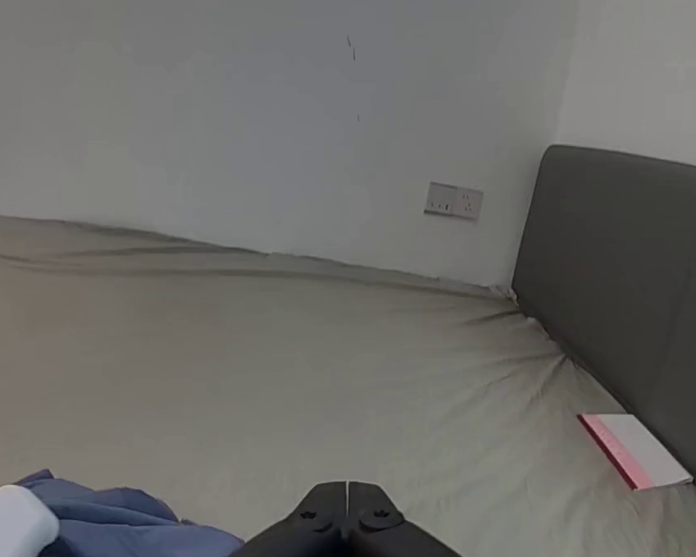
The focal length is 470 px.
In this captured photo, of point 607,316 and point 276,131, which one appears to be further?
point 276,131

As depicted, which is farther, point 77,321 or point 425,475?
point 77,321

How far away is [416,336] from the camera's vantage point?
100.9 centimetres

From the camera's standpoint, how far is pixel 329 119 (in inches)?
51.50

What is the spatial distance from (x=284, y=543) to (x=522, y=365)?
0.97 m

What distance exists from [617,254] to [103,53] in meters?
1.50

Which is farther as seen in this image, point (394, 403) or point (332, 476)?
point (394, 403)

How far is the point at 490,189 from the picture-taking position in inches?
55.12

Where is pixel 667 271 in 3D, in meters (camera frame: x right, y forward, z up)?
(0.613, 0.757, 0.016)

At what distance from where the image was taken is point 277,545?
0.08m

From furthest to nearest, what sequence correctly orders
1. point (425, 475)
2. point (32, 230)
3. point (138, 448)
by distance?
point (32, 230) > point (425, 475) > point (138, 448)

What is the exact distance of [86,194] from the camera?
4.319 ft

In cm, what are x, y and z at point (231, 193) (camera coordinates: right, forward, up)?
(-34.9, 135.5, 25.7)

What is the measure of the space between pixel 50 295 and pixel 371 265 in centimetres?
92.6

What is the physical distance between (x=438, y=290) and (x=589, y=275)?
1.499ft

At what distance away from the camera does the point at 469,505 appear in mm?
533

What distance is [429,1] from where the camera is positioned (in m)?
1.21

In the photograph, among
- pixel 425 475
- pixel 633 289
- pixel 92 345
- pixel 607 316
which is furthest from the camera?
pixel 607 316

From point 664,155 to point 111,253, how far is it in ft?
4.60

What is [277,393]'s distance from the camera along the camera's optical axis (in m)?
0.71

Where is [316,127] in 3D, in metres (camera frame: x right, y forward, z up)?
(-0.093, 1.312, 0.441)

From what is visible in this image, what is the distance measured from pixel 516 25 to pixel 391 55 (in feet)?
1.35

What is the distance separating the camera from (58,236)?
119.3 cm
